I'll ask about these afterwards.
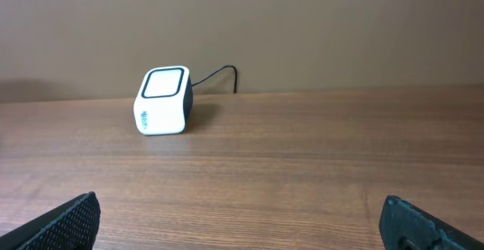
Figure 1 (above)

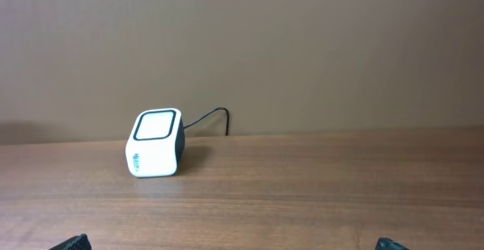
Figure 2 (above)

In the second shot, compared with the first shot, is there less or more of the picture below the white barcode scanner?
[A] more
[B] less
B
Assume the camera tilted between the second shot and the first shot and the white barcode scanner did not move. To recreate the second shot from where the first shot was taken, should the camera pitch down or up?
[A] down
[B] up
B
